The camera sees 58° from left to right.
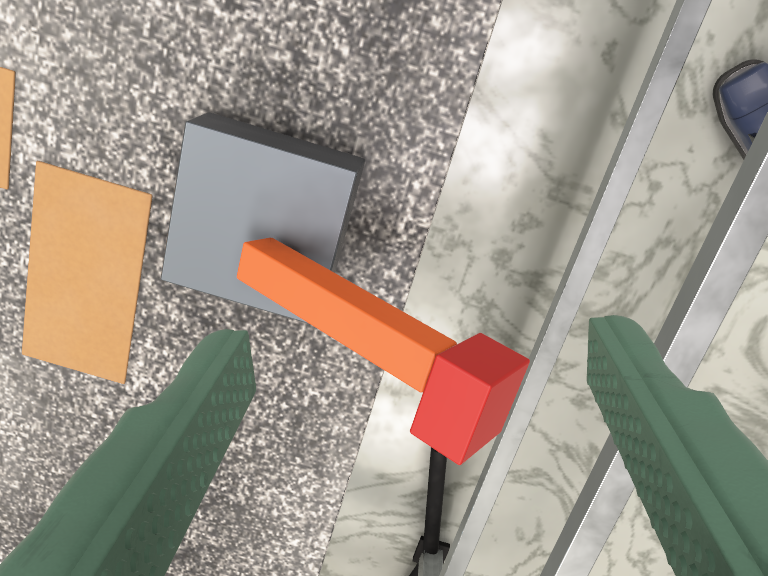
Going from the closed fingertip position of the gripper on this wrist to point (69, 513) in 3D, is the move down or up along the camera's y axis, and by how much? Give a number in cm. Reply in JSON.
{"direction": "down", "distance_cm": 1.7}

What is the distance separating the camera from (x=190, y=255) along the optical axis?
0.537 metres

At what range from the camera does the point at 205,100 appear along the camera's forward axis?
1.772ft

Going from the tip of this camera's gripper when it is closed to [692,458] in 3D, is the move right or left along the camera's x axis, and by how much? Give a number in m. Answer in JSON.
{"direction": "right", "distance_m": 0.039}

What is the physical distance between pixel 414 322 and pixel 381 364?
0.115ft

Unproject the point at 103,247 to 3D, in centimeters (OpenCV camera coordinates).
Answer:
(-24.1, -3.5, 59.3)

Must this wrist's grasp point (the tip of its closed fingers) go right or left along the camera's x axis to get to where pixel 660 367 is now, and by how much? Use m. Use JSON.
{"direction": "right", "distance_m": 0.046}

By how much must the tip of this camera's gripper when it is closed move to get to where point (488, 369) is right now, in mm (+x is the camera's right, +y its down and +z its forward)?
(56, 33, 253)

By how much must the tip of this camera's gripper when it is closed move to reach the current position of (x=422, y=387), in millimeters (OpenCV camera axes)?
(16, 46, 262)

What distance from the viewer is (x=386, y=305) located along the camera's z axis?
1.520 feet

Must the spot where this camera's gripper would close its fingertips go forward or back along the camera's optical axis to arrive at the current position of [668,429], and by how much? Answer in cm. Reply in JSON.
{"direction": "back", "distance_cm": 5.3}

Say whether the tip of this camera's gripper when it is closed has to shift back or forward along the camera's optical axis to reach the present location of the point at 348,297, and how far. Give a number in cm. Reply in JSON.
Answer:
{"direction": "forward", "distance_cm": 29.1}

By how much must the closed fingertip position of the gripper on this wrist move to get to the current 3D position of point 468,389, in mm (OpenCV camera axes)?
(42, 44, 243)

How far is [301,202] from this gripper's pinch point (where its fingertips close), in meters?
0.360

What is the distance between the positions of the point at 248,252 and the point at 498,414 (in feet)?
0.681

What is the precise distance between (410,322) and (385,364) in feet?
0.105

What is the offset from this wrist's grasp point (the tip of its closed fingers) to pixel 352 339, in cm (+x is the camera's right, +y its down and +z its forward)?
(-2.9, 1.8, 28.7)

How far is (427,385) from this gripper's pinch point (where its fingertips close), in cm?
26.4

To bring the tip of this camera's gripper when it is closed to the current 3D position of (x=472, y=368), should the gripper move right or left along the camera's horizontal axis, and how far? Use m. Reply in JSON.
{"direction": "right", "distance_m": 0.045}

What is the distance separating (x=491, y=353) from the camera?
441 mm
